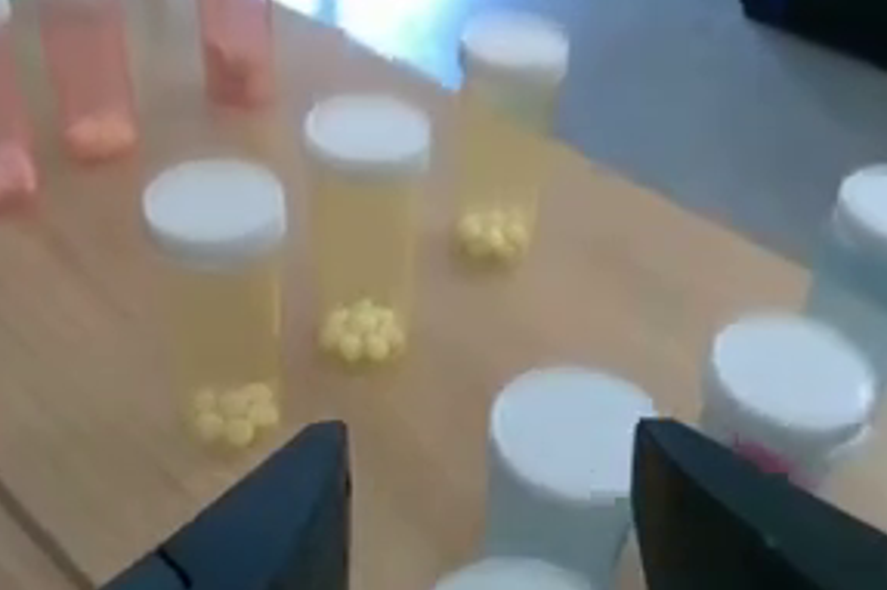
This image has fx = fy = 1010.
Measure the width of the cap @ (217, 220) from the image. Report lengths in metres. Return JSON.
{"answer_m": 0.026}

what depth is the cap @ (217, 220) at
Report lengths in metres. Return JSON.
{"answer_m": 0.182}

